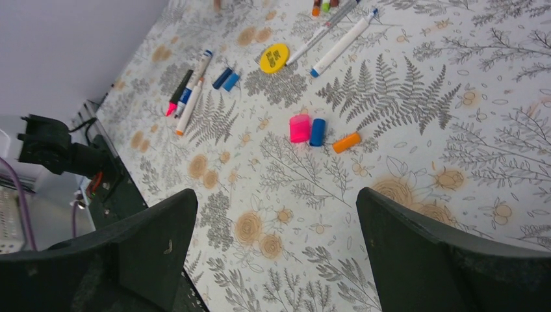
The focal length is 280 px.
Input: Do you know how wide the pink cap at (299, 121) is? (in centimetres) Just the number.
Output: 2.5
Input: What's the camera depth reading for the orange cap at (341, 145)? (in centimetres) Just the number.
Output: 31.0
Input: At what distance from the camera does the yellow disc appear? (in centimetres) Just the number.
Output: 41.9
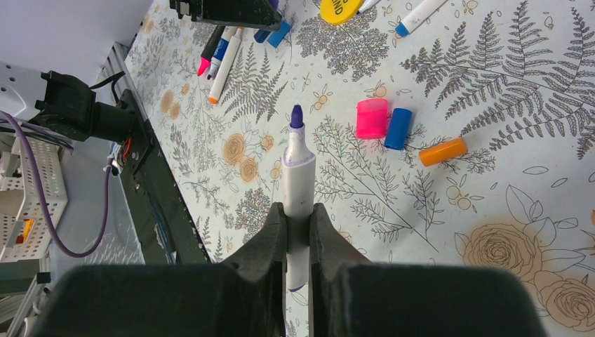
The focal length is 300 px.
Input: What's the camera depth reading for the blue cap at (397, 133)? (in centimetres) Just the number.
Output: 23.6
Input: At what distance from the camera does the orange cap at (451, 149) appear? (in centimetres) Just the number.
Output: 21.3
